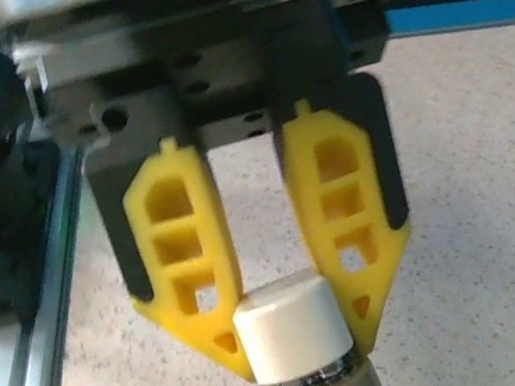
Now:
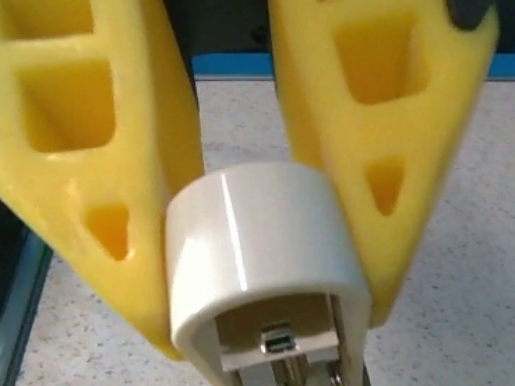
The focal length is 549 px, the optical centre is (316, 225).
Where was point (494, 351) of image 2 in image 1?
[480, 288]
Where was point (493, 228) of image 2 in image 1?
[473, 175]
